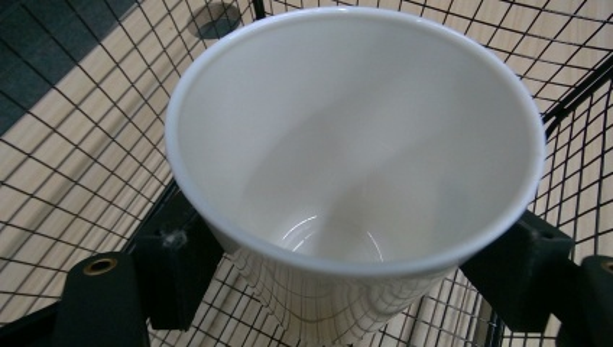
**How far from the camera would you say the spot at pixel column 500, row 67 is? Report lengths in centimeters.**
6.0 cm

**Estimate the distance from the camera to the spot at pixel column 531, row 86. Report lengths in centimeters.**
24.0 cm

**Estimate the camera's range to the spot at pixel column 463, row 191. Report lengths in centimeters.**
7.2 cm

